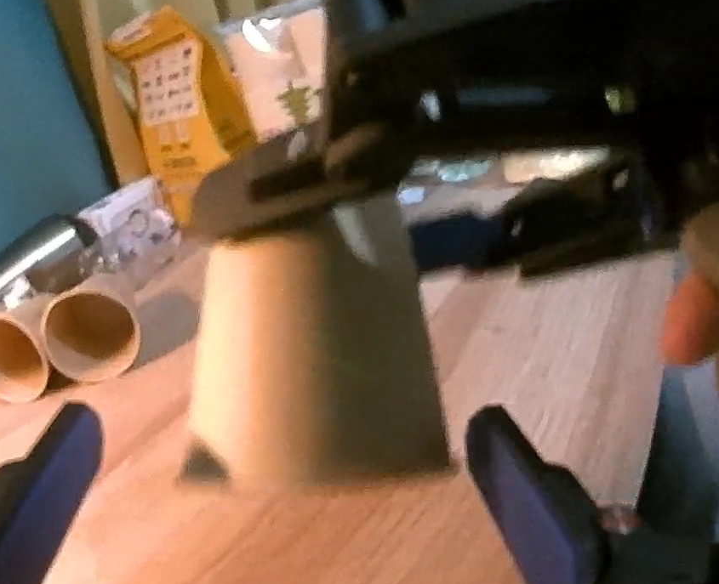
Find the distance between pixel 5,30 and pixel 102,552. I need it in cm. 53.9 cm
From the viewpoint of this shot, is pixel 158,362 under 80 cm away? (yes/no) Yes
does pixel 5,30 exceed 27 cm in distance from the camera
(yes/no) Yes
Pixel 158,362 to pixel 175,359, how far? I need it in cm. 1.3 cm
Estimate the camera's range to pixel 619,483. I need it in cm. 18.9 cm
